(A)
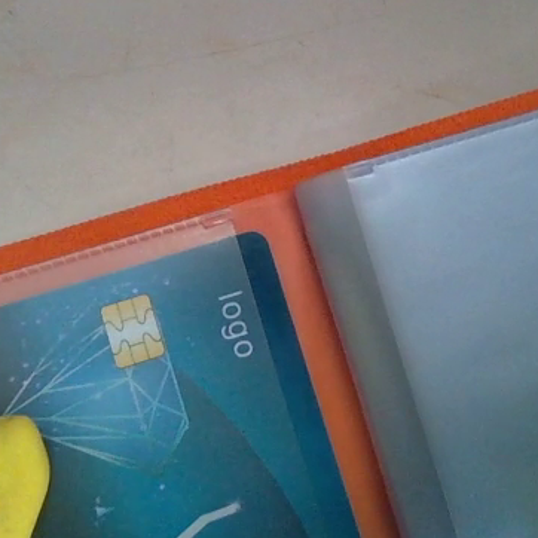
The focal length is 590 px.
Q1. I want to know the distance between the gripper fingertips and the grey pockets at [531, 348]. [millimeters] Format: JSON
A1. {"result_mm": 40}

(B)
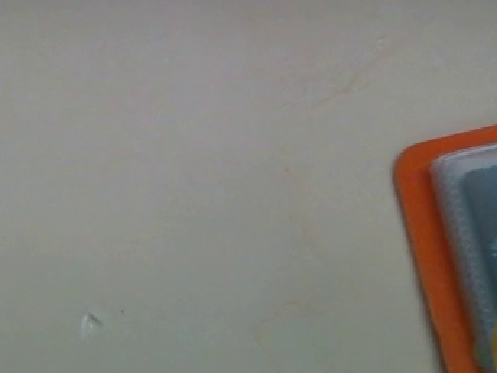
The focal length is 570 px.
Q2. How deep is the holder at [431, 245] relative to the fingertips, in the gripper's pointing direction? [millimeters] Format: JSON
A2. {"result_mm": 42}

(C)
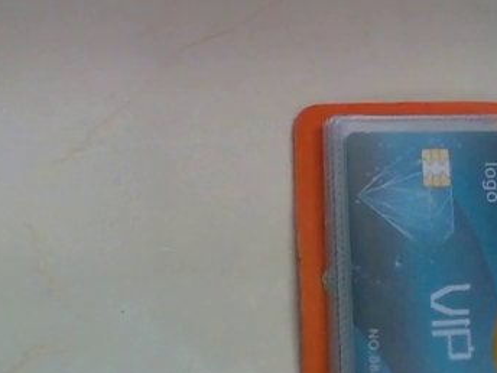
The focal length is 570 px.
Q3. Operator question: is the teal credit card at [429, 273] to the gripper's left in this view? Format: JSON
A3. {"result": false}

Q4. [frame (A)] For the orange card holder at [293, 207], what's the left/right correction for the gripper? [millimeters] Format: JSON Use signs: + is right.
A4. {"right_mm": -7}

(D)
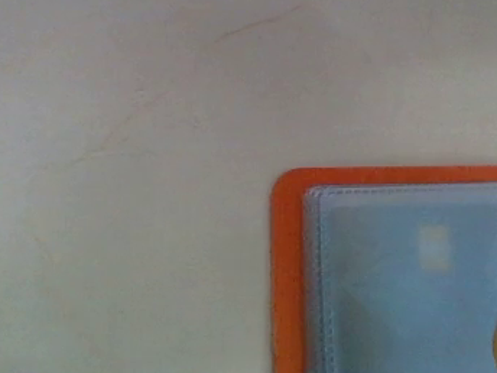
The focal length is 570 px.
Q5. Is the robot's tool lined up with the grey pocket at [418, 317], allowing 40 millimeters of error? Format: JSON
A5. {"result": false}

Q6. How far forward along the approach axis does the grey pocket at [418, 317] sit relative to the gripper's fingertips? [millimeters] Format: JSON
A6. {"result_mm": 33}

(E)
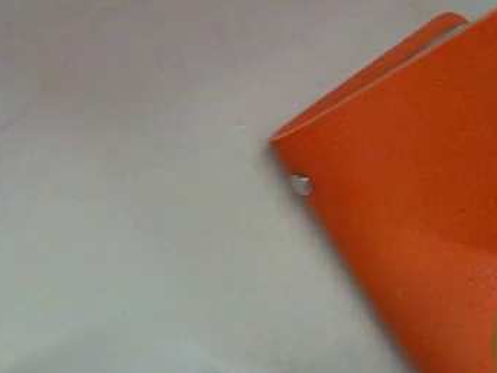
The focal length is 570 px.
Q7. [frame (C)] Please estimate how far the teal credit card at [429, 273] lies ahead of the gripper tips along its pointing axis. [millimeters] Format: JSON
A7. {"result_mm": 56}

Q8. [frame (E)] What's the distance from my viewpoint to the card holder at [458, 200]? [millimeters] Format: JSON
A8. {"result_mm": 150}

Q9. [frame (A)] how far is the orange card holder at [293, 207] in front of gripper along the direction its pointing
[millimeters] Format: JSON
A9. {"result_mm": 32}

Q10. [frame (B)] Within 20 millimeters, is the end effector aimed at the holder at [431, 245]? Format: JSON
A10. {"result": false}

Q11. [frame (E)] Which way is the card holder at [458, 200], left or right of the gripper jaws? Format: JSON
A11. {"result": "right"}

